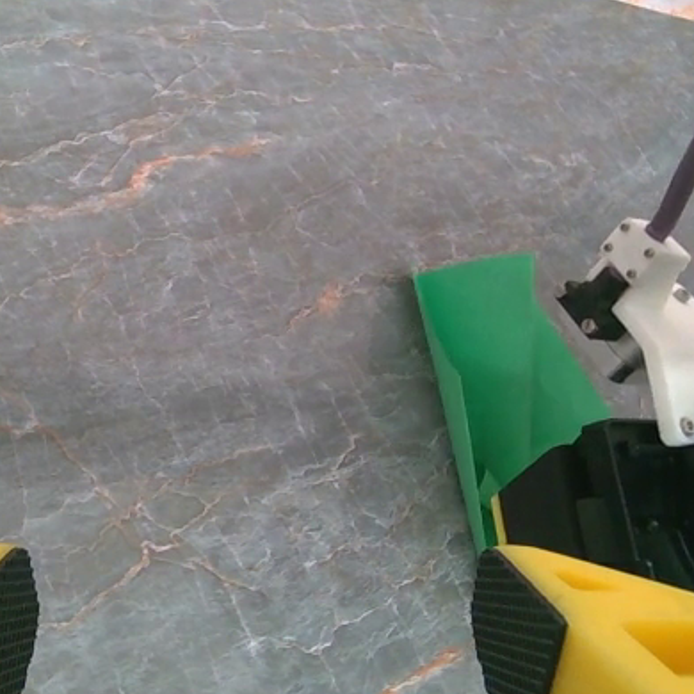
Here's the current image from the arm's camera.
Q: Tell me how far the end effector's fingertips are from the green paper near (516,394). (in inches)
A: 11.1 inches
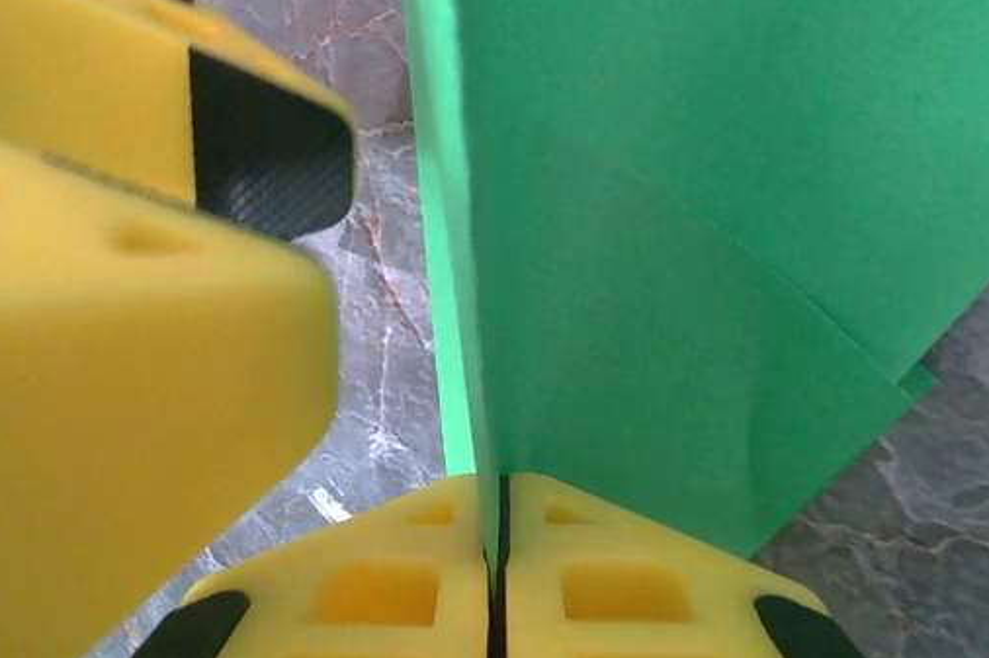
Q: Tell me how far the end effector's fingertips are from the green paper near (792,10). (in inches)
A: 2.6 inches
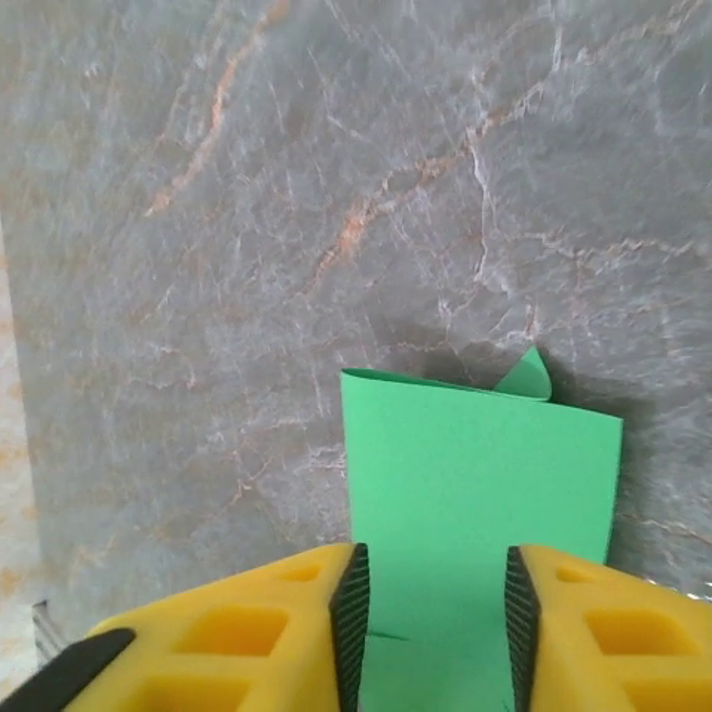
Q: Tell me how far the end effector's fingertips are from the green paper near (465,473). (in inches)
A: 3.0 inches
